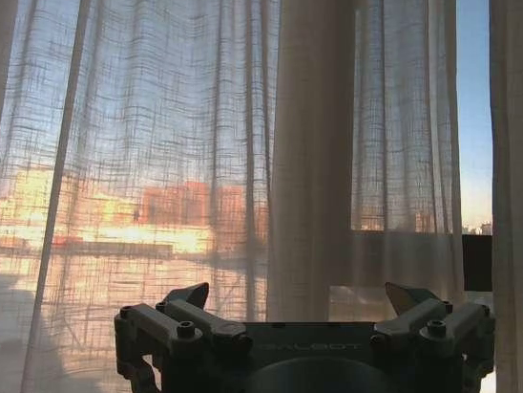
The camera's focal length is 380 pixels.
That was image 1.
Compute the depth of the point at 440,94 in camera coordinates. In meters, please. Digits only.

1.34

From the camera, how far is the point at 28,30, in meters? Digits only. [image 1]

1.38

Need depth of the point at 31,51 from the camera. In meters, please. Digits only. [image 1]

1.37

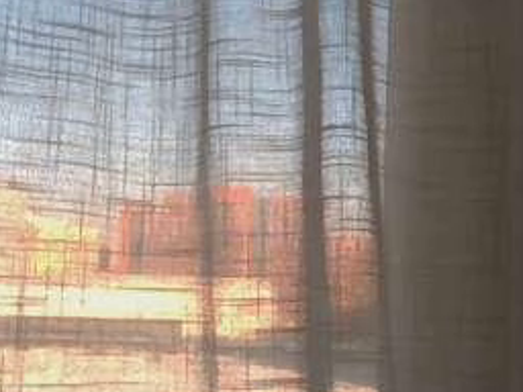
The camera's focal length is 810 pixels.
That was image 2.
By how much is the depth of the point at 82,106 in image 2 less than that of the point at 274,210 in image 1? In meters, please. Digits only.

0.34

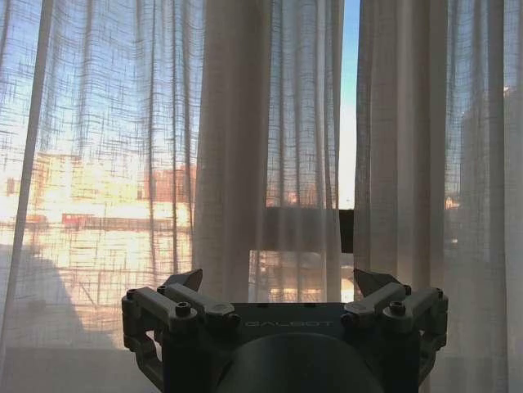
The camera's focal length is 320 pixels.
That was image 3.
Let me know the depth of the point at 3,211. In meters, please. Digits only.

1.41

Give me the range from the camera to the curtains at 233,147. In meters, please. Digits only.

1.49

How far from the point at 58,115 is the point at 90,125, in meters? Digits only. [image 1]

0.11

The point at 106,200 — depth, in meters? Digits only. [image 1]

1.34

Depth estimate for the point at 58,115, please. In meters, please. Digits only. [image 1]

1.35

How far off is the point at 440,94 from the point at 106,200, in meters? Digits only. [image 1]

1.26

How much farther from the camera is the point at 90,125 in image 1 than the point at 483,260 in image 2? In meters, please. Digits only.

0.48

